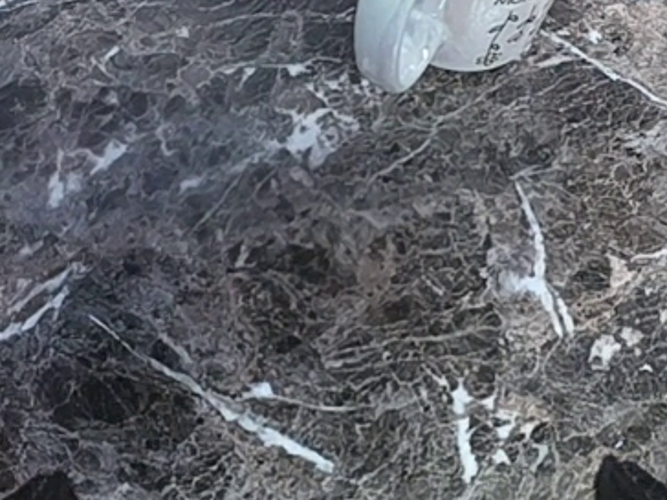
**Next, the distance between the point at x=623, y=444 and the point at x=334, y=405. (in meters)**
0.124

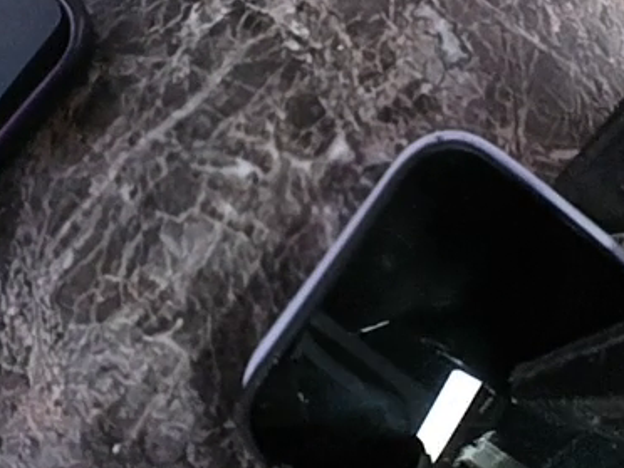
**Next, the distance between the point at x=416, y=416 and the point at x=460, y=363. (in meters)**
0.014

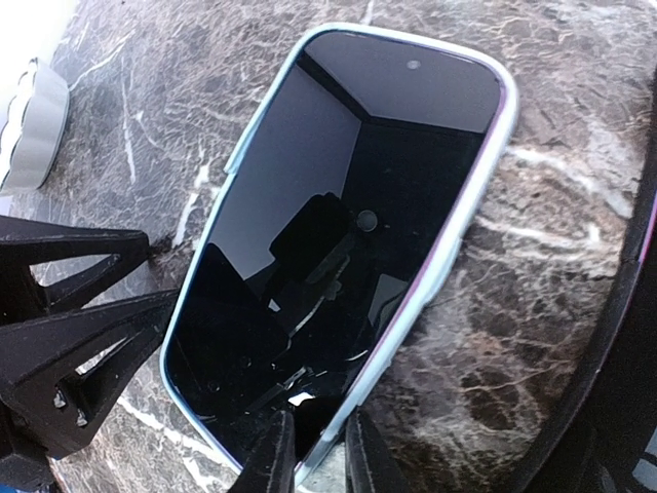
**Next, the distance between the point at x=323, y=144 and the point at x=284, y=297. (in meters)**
0.046

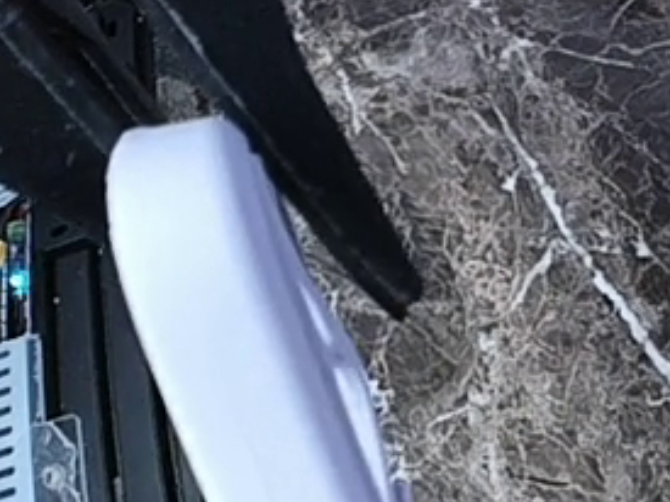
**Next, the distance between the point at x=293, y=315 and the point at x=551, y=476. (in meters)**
0.283

